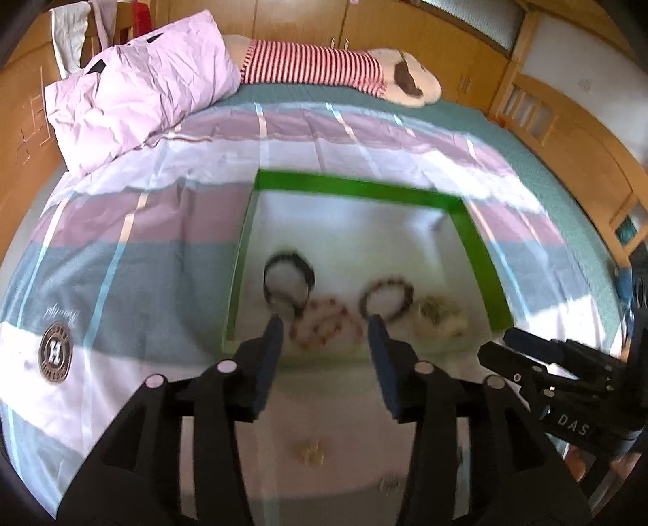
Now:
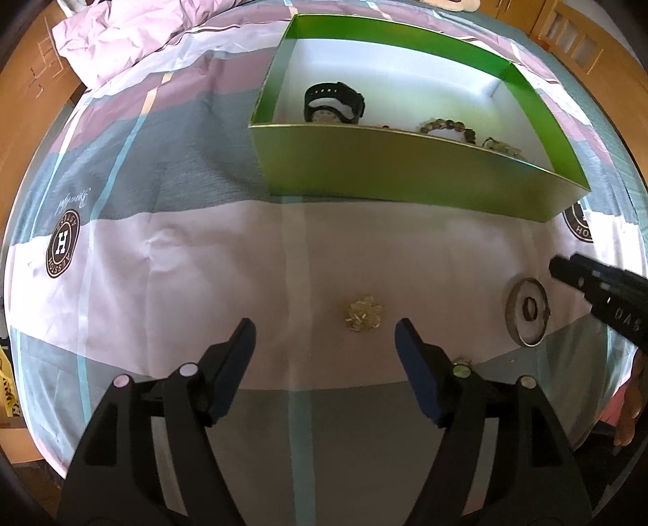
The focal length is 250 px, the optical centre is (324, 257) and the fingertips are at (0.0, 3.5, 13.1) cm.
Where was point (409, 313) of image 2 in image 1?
[347, 451]
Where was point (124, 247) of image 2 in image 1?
[121, 383]
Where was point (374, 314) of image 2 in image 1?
[319, 455]
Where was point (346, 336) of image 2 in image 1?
[300, 467]
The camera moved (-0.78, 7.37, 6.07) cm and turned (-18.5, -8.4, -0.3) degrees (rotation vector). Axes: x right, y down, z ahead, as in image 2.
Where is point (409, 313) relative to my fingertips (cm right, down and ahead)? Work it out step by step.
Same point in image 1: (347, 451)
Lens distortion: too large to triangulate
Estimated depth: about 15.3 cm
Right of the camera: about 5.5 cm
Down from the camera: about 3.6 cm
From the fingertips = (right, down, depth) - fingertips = (5.5, 3.6, 15.3) - (0.0, 3.5, 13.1) = (5.5, 0.1, 2.2) cm
Would the fingertips close on that exact spot? no
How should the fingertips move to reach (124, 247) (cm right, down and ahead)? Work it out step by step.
Same point in image 1: (121, 383)
Lens distortion: too large to triangulate
Estimated depth: about 15.9 cm
Right of the camera: about -16.7 cm
Down from the camera: about -0.9 cm
From the fingertips = (right, down, depth) - fingertips = (-16.7, -0.9, 15.9) - (0.0, 3.5, 13.1) = (-16.7, -4.4, 2.8) cm
Would the fingertips close on that exact spot? no
